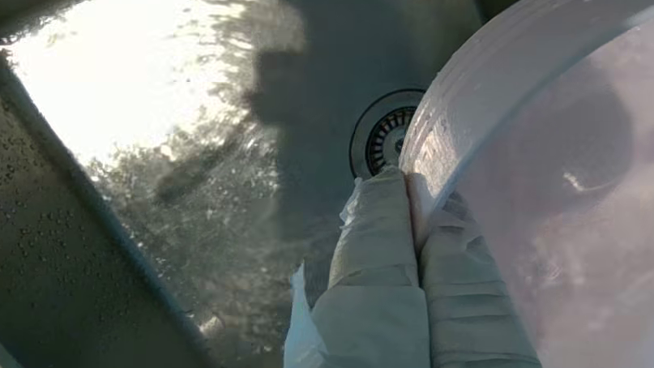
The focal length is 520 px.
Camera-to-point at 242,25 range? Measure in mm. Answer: 467
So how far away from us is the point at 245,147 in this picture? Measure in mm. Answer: 488
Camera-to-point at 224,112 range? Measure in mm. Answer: 478
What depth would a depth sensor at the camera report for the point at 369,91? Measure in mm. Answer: 506
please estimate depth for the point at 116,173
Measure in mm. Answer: 457
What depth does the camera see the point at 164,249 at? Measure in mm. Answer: 480
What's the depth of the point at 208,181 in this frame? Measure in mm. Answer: 483
